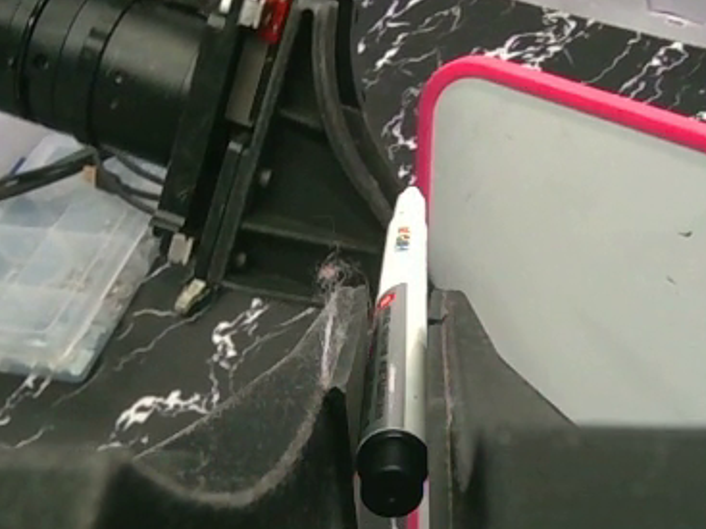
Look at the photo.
Prompt: Say which is more distant from the camera: the spot at pixel (174, 256) or the spot at pixel (277, 318).
A. the spot at pixel (277, 318) B. the spot at pixel (174, 256)
Response: A. the spot at pixel (277, 318)

Prompt: I'm wondering how far the spot at pixel (368, 277) is from the spot at pixel (289, 137).
A. 25 millimeters B. 55 millimeters C. 82 millimeters D. 37 millimeters
Response: B. 55 millimeters

Prompt: What's the spatial distance between the spot at pixel (174, 256) and the spot at pixel (705, 391)?
A. 97 millimeters B. 542 millimeters C. 306 millimeters D. 173 millimeters
Response: D. 173 millimeters

Prompt: How far is the spot at pixel (289, 137) from where the picture was taken?
A. 139 millimeters B. 520 millimeters C. 269 millimeters
Response: C. 269 millimeters

Prompt: Tell me the distance from the camera to the spot at pixel (237, 206).
A. 268 millimeters B. 148 millimeters
Response: A. 268 millimeters

Prompt: What's the distance to the spot at pixel (612, 376) from the camera position?
A. 188 millimeters B. 266 millimeters C. 376 millimeters D. 133 millimeters
Response: B. 266 millimeters

Prompt: Work out how far the spot at pixel (705, 391) is from the camera's viewpoint.
A. 137 millimeters B. 246 millimeters C. 442 millimeters
Response: B. 246 millimeters

